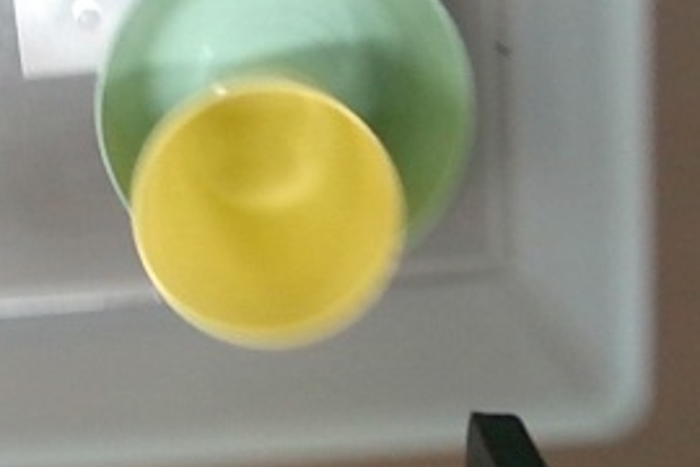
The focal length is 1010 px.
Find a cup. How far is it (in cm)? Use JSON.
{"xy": [281, 198], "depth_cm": 33.1}
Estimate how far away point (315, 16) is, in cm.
36.0
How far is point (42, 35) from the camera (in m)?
0.364
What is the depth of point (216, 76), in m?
0.366
